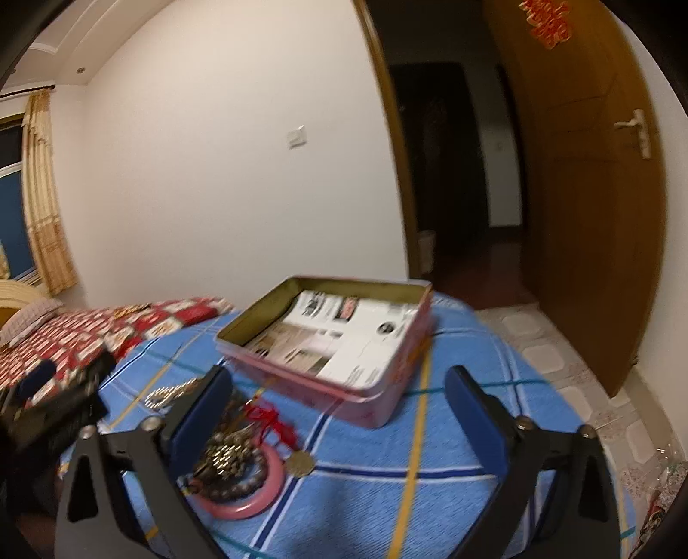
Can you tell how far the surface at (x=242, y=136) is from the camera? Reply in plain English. In camera coordinates, the surface at (x=242, y=136) has a depth of 1.131 m.
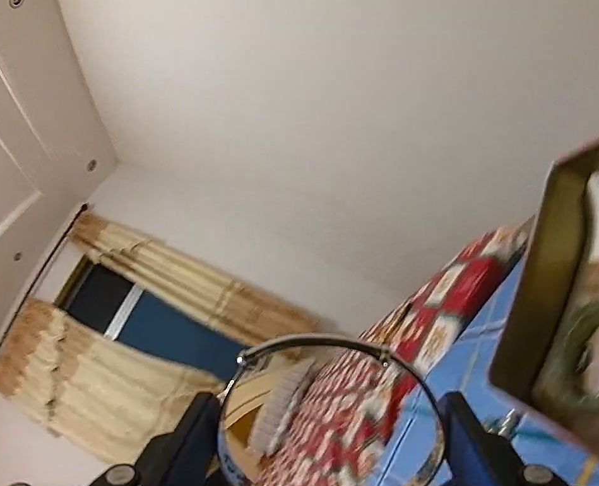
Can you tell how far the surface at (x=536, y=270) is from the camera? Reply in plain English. In camera coordinates, the surface at (x=536, y=270) has a depth of 0.202 m.
